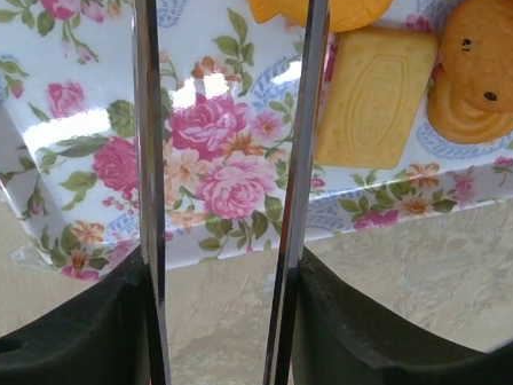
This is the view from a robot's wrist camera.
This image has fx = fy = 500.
Input: Seen from the camera, does reaching the yellow cookie at x=384, y=59 from its left put the hand between the round orange cookie at x=498, y=81 and the yellow cookie at x=384, y=59? Format: JSON
Output: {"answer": "no"}
Input: Shove the yellow cookie at x=384, y=59 away from the round orange cookie at x=498, y=81: does it go right or left in this picture? Format: JSON
Output: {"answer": "left"}
